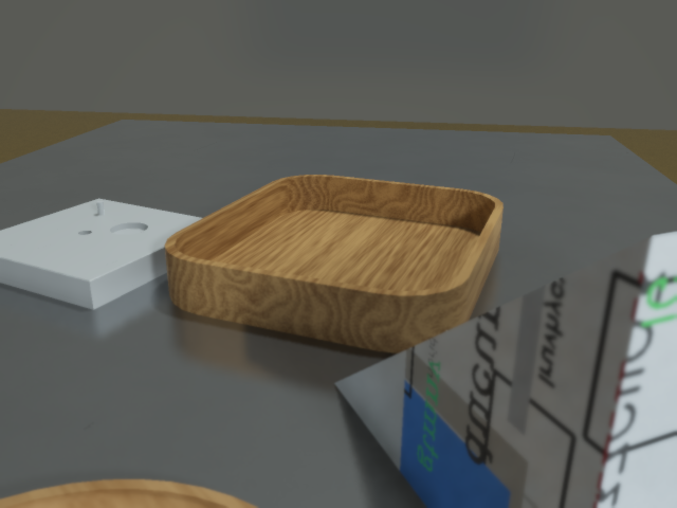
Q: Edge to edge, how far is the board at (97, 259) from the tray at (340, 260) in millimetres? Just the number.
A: 8
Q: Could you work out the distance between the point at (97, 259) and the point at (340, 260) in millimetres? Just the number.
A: 132
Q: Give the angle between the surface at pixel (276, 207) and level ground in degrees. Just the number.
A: 90
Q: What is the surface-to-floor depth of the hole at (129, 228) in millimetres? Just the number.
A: 4
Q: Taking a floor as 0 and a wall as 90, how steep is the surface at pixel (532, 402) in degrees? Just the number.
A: 90
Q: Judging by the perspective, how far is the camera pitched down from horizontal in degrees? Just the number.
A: 22
